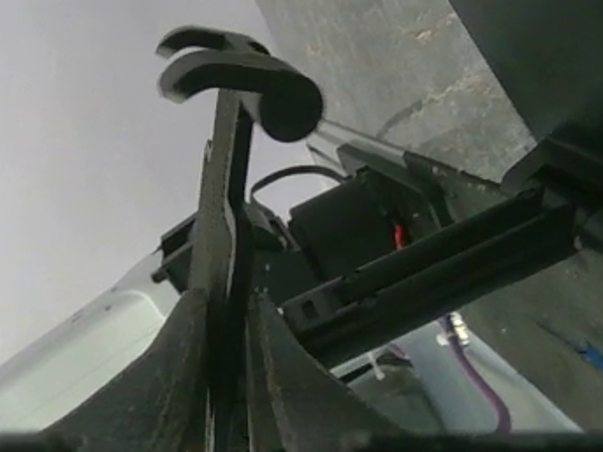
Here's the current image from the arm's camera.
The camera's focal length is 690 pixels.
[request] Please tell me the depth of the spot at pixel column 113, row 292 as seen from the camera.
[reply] 16.6 inches or so.
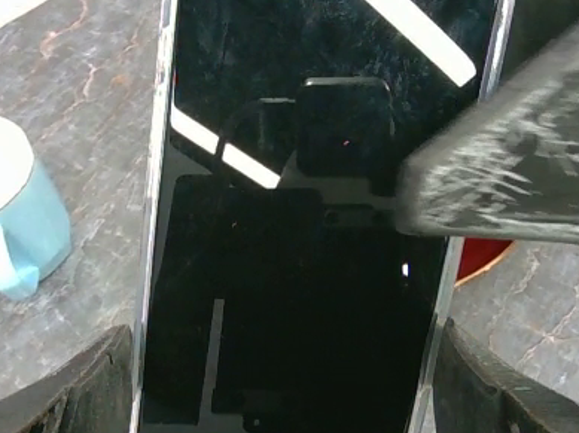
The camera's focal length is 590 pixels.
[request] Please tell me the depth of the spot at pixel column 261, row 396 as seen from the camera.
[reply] 5.5 inches or so.
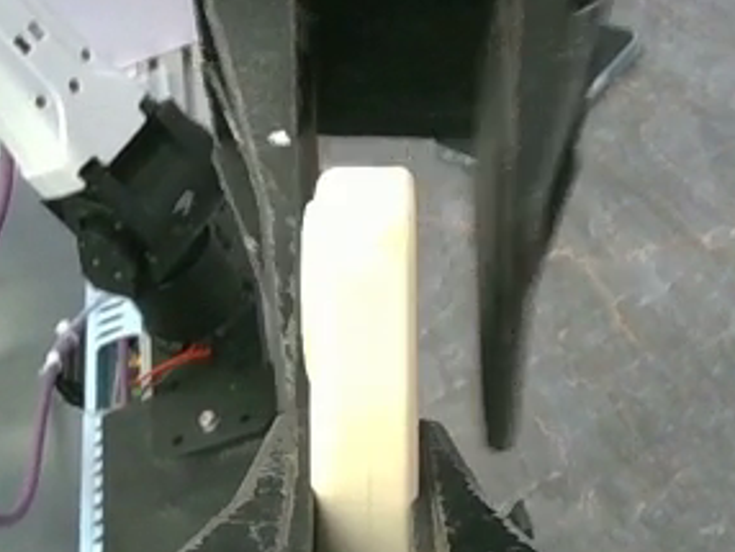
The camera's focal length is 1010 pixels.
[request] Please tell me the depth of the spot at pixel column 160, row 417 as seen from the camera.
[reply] 22.4 inches or so.
